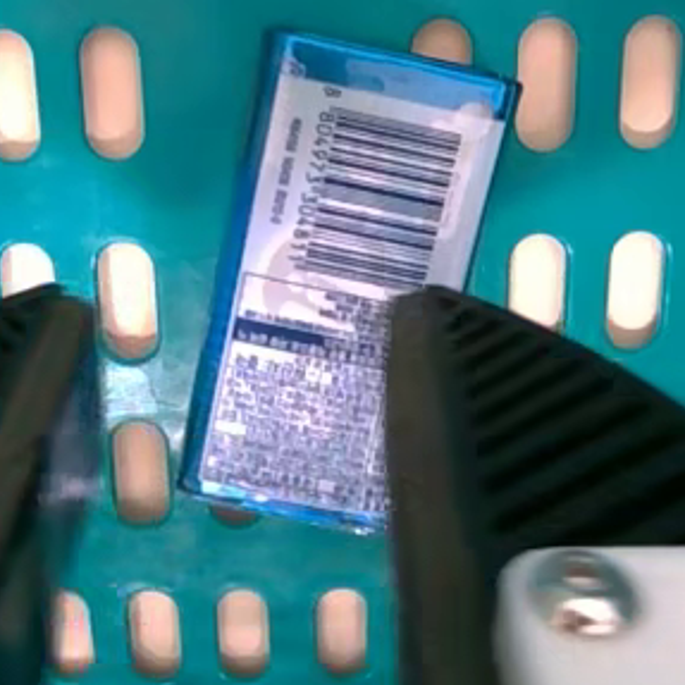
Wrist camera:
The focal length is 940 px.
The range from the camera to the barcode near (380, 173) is 5.7 in.
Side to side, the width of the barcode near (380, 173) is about 0.8 in.
